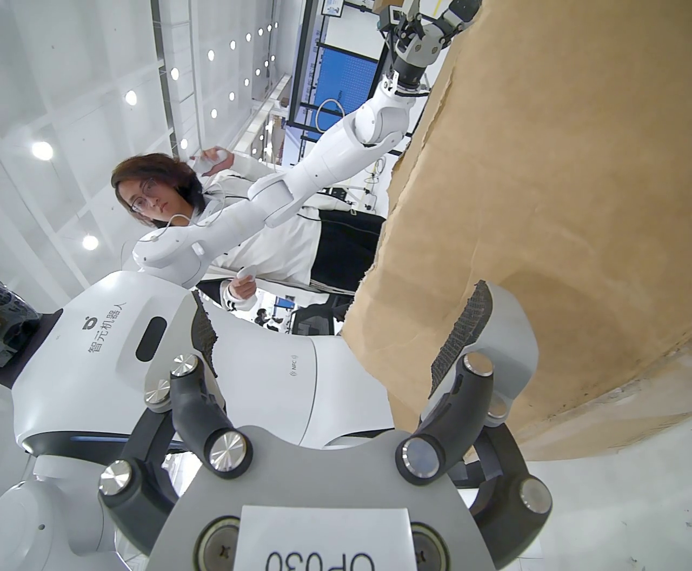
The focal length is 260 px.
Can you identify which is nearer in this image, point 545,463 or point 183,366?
point 183,366

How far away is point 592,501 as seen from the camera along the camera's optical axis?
19.7cm

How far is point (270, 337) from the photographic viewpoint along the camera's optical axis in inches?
18.95

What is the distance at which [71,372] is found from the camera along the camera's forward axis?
12.17 inches

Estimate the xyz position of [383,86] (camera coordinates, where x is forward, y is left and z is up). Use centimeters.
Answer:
(48.1, -9.9, 36.9)

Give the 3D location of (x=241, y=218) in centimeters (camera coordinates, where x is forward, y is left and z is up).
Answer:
(60.6, 21.3, 14.1)

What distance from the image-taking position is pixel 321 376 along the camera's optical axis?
0.444 m

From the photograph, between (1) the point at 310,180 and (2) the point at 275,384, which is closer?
(2) the point at 275,384

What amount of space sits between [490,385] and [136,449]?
10.2cm

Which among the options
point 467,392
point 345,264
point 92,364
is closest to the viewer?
point 467,392

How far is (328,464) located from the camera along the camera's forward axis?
0.189ft

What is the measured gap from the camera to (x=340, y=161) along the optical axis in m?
0.579

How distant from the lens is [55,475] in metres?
0.287

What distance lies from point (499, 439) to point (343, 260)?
0.788 metres

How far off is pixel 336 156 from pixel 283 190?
148 millimetres

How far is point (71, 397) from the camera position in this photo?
0.986ft

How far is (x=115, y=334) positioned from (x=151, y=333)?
0.139 feet

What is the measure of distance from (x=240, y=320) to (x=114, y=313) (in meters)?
0.186

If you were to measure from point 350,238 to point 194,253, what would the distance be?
469 mm

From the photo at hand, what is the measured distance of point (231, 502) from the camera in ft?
0.171

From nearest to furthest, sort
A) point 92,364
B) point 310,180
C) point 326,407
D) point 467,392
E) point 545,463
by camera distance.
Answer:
point 467,392, point 545,463, point 92,364, point 326,407, point 310,180

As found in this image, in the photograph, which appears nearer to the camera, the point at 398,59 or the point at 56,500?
the point at 56,500

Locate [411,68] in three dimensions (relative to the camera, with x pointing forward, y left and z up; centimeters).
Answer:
(44.0, -14.2, 37.4)
